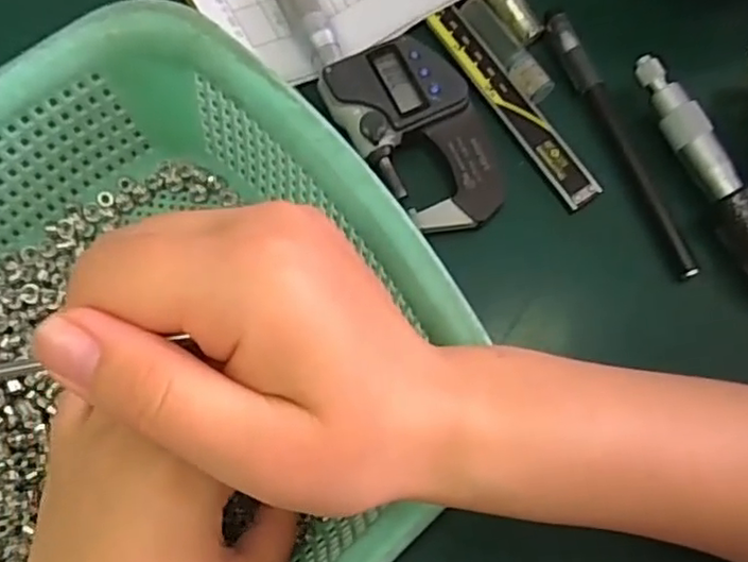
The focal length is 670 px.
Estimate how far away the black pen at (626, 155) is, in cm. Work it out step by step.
Edge pixels: (550, 15), (693, 276)
True span across the view ~ 13.7 cm
Apparent span = sqrt((693 - 550)**2 + (276 - 15)**2) = 298 px
Depth = focal length * true span / apparent span = 670 * 13.7 / 298 = 30.8 cm
